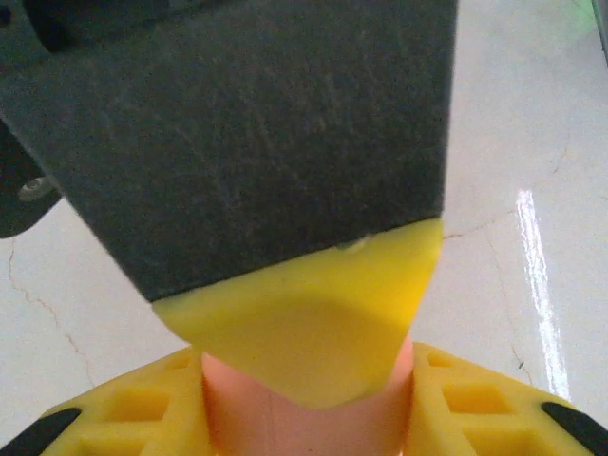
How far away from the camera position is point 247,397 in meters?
0.069

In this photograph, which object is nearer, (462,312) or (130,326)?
(462,312)

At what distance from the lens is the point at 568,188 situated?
250mm

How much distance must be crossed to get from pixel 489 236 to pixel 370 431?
21.4 centimetres

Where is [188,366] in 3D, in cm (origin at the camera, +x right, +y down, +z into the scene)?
(-2.4, 2.9, 7.8)

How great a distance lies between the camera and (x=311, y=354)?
0.174ft

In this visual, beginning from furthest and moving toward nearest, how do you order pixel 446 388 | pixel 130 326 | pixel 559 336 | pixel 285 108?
pixel 130 326 → pixel 559 336 → pixel 446 388 → pixel 285 108

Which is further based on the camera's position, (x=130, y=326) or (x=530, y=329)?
(x=130, y=326)

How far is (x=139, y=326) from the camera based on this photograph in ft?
0.901

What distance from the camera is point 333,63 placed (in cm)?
3.8

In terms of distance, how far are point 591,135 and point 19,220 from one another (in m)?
0.326

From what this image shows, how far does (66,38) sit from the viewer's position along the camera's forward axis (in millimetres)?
49

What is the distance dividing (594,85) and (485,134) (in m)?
0.085

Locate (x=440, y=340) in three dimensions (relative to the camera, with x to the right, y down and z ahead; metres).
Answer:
(0.086, 0.072, 0.235)

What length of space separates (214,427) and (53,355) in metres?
0.274

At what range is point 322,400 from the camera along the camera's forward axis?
0.063m

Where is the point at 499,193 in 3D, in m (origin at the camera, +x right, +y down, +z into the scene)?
(0.135, -0.024, 0.257)

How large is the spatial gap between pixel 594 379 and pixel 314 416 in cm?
22.8

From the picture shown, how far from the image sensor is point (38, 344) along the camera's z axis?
0.934ft

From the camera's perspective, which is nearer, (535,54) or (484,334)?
(484,334)

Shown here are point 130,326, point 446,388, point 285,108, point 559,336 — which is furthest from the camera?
point 130,326

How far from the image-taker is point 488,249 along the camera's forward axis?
24.7 cm
